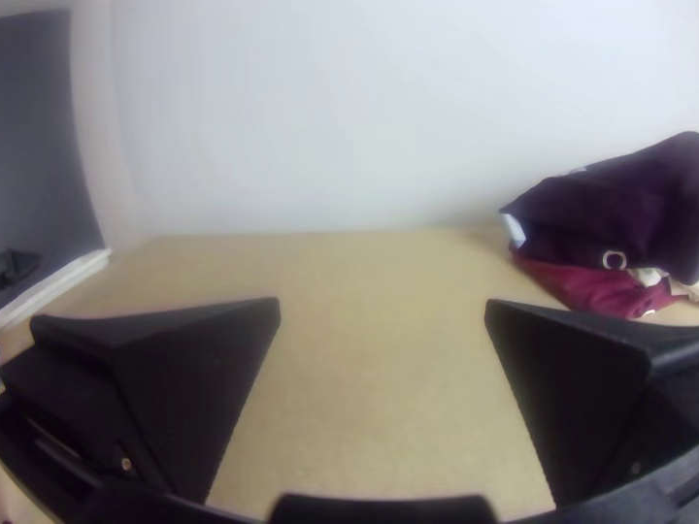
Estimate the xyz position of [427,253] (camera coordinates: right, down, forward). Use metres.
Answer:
(0.115, -0.011, 0.483)

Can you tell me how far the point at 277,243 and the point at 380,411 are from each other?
47.0 cm

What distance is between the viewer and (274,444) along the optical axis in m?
0.230

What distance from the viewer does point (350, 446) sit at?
22.0 cm

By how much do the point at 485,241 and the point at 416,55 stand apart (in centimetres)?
37.3

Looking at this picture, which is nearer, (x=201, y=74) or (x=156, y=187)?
(x=201, y=74)

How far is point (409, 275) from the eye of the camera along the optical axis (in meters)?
0.438

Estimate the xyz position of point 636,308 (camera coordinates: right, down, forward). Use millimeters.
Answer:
(265, 54, 226)

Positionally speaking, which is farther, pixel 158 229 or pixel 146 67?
pixel 158 229

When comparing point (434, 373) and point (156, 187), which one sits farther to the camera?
point (156, 187)

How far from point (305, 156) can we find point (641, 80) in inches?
29.31

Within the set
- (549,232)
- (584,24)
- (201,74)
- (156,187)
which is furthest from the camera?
(156,187)

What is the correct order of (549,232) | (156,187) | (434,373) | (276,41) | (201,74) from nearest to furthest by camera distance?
(434,373) < (549,232) < (276,41) < (201,74) < (156,187)

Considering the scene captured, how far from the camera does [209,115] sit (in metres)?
0.778

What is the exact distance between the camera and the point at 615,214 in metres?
0.244

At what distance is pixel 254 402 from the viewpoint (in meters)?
0.277

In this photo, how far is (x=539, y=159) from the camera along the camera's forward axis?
538mm

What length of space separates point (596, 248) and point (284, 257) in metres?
0.478

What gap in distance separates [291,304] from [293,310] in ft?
0.049

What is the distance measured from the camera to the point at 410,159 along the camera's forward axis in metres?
0.640

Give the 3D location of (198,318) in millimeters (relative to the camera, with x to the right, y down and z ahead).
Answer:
(-35, 14, 71)

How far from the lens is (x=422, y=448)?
0.670 feet

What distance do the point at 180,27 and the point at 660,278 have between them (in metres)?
1.165
